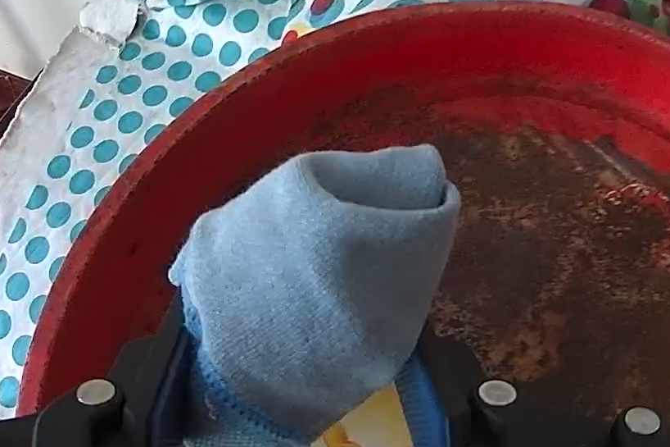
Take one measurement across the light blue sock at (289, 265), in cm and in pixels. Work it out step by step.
True size ~ 4.5 cm
Edge pixels: (243, 193), (370, 394)
Size in pixels = sqrt((370 - 243)**2 + (394 - 193)**2) = 238 px
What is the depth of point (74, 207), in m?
0.386
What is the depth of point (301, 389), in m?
0.081
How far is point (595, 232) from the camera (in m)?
0.170
